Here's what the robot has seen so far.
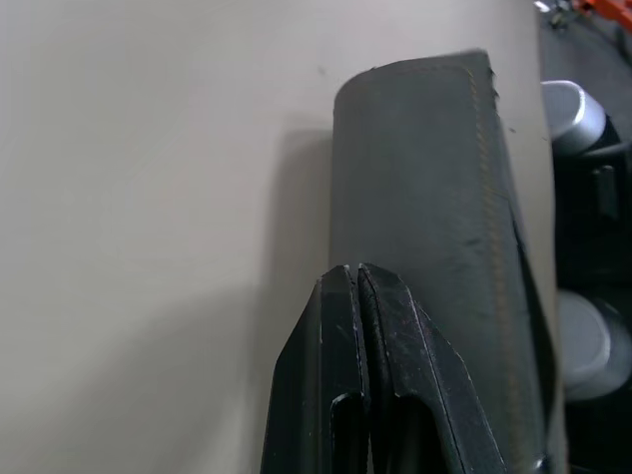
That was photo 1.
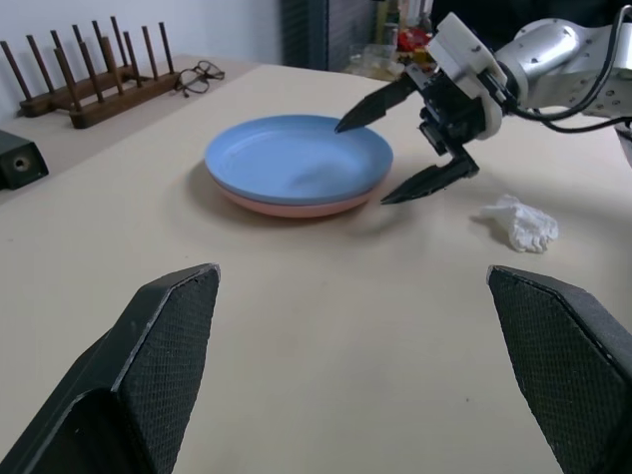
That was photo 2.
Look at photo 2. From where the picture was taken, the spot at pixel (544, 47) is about 30.8 centimeters away.
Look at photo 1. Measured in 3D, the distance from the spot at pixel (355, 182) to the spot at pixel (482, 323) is 5.2 centimeters.
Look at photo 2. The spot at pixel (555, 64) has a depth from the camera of 30.8 centimeters.
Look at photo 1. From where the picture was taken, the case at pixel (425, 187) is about 10.6 centimeters away.
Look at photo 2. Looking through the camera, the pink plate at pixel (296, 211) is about 34.1 centimeters away.
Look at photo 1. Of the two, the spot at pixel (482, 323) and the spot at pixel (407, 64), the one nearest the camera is the spot at pixel (482, 323).
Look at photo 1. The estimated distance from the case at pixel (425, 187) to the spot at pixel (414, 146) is 1.3 centimeters.
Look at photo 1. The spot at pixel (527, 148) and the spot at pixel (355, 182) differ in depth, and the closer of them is the spot at pixel (355, 182).
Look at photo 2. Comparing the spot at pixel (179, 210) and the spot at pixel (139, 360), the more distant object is the spot at pixel (179, 210).
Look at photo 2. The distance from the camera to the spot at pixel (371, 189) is 35.8 centimeters.
